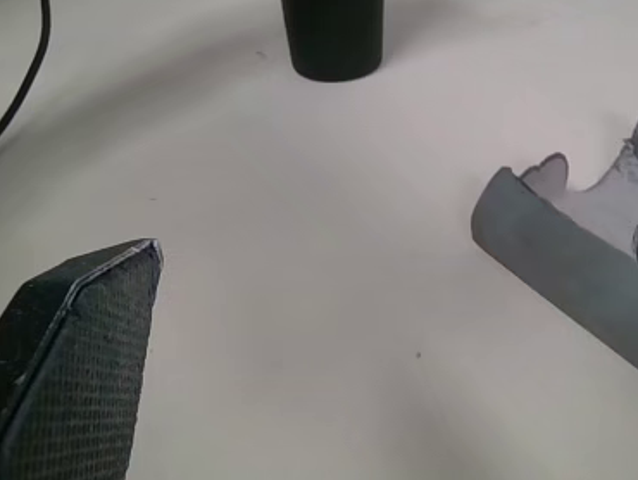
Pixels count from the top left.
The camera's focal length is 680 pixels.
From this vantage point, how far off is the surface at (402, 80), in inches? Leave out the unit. 16.3
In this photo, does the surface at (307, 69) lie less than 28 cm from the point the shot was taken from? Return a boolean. False
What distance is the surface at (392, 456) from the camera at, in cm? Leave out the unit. 21.0
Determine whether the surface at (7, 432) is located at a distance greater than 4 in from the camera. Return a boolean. False
